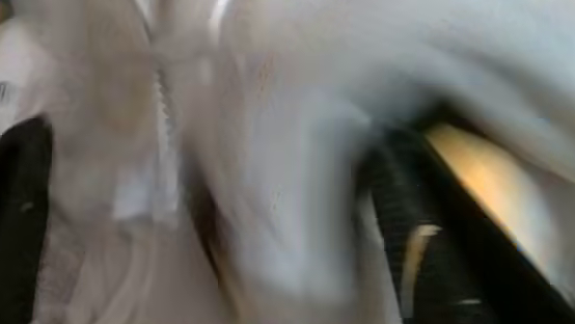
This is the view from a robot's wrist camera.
Q1. If I drew a straight line from the point at 109,80 to the point at 113,165, how long would it be? Use centimeters. Roughly is fine.
A1. approx. 2 cm

Q2. Estimate the distance from the camera to the point at 181,227. Use centimeters. Roughly is fine.
A2. approx. 15 cm

Q3. Find the real distance, not the image one, between the point at 181,227 and the point at 110,162. Use centimeters. Roughly is fine.
A3. approx. 2 cm

Q4. Give the depth of the point at 113,165 relative to the camera. Use centimeters. Roughly is fine.
A4. approx. 15 cm

Q5. Range to the point at 109,80? Use centimeters. Roughly is fine.
A5. approx. 14 cm

Q6. Give the depth of the point at 115,105 relative to the camera. Use centimeters. Roughly is fine.
A6. approx. 15 cm

Q7. Give the depth of the point at 110,162 relative to the camera. Use centimeters. Roughly is fine.
A7. approx. 15 cm

